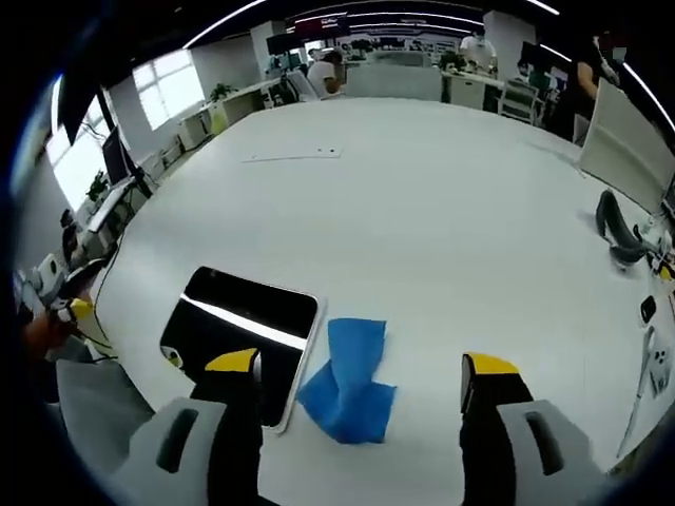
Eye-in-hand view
- For this image, determine the depth of pixel (x=187, y=140). Answer in cm. Tell me briefly.
- Roughly 326.3 cm from the viewpoint.
- how far is it pixel (x=310, y=355) to pixel (x=391, y=320)
Answer in cm. Tell me briefly.
- Best guess: 9.3 cm.
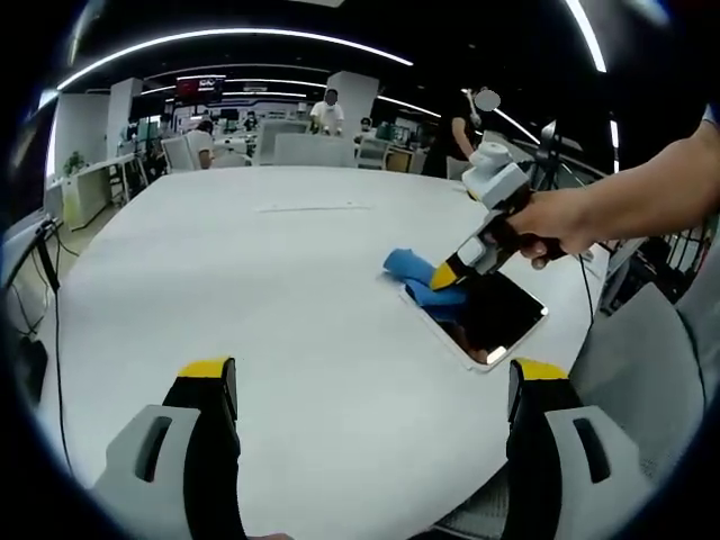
- For this image, determine the depth of pixel (x=368, y=218). Answer in cm. Tell me briefly.
- Roughly 59.2 cm from the viewpoint.
- how far is it pixel (x=524, y=178) to pixel (x=516, y=343)
Answer in cm. Tell me briefly.
- Best guess: 21.2 cm.
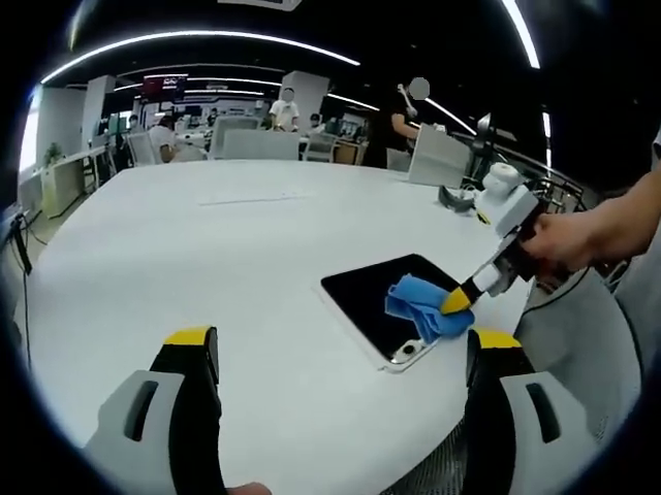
- For this image, determine the depth of pixel (x=353, y=151). Answer in cm. Tell me briefly.
- Roughly 396.9 cm from the viewpoint.
- how far is it pixel (x=353, y=151) to pixel (x=237, y=150)
Answer in cm. Tell me briefly.
- Best guess: 339.2 cm.
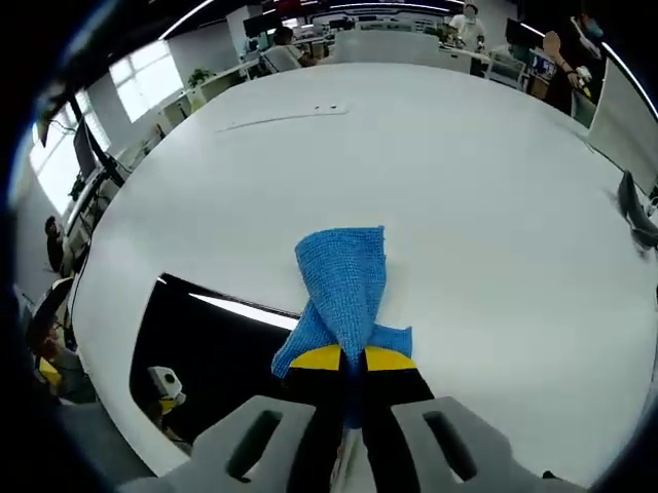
- For this image, determine the depth of pixel (x=460, y=230). Answer in cm. Tell me briefly.
- Roughly 16.8 cm from the viewpoint.
- how far is it pixel (x=262, y=189) to pixel (x=273, y=171)
Answer in cm. Tell me briefly.
- Best guess: 3.2 cm.
